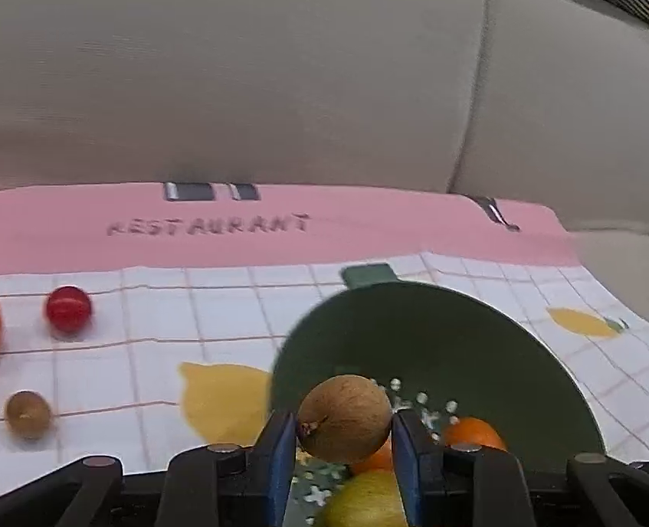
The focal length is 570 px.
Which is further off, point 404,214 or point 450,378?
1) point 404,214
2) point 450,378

1

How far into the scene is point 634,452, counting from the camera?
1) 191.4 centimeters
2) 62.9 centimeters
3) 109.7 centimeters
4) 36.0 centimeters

4

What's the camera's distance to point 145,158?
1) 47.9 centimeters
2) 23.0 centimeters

1

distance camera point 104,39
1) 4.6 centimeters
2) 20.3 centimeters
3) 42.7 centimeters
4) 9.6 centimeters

3

